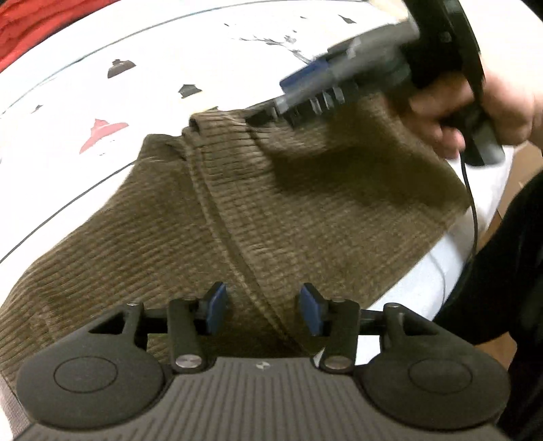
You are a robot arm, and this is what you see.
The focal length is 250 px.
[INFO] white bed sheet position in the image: (142, 44)
